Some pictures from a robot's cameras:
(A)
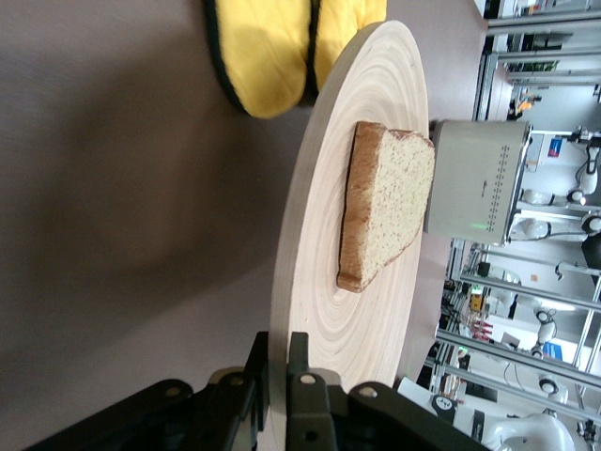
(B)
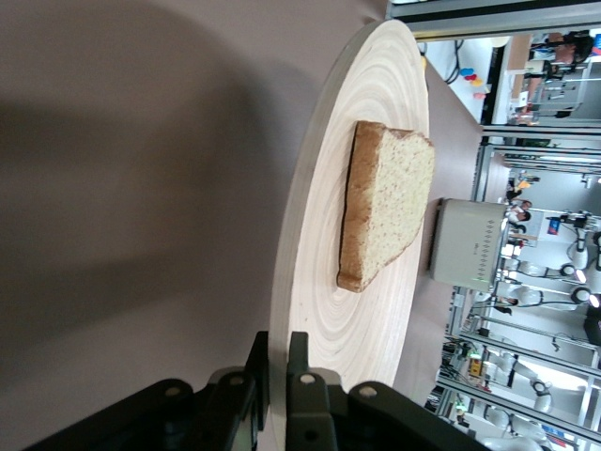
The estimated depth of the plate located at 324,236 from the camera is 0.223 m.
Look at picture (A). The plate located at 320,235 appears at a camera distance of 0.213 m.
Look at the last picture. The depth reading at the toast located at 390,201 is 0.268 m.
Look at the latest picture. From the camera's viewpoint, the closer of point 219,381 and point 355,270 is point 219,381.
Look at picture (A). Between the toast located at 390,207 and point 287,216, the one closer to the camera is point 287,216.
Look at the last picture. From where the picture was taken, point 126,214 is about 0.225 m away.
